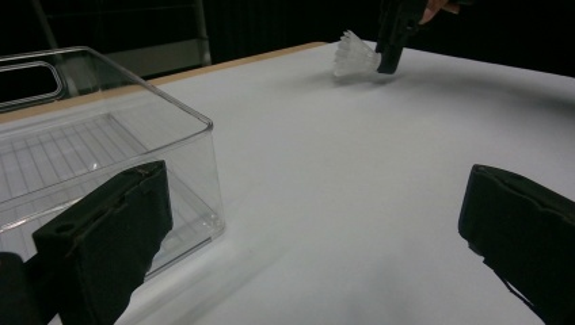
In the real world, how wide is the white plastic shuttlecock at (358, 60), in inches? Just about 2.4 inches.
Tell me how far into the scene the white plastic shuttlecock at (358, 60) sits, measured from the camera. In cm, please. It's 40.5 centimetres away.
